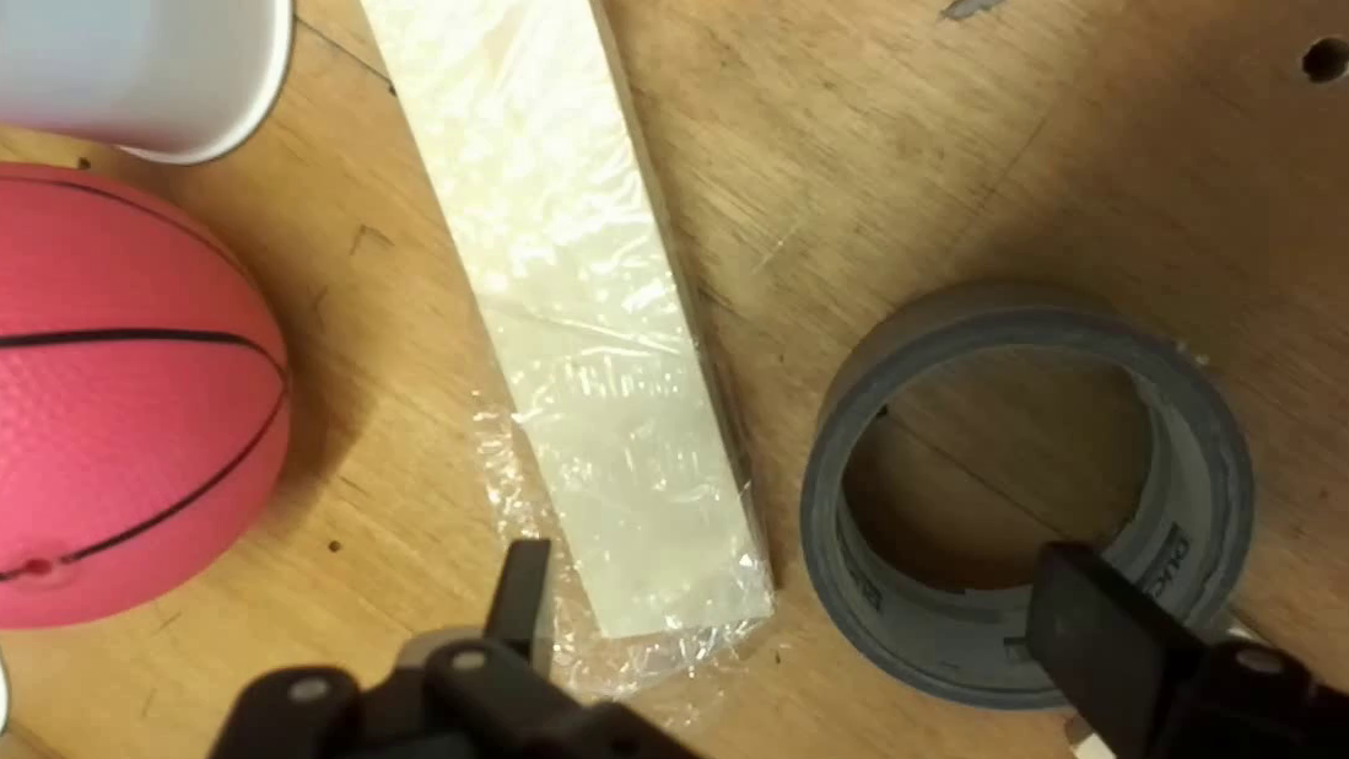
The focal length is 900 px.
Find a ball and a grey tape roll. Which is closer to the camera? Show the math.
Ball: pixel (61, 358), depth ≈ 19.5 cm
Grey tape roll: pixel (940, 636), depth ≈ 22.3 cm
Depths: 19.5 < 22.3
Answer: ball
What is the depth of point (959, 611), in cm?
23.6
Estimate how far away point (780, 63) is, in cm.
22.2
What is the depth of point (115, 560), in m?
0.214
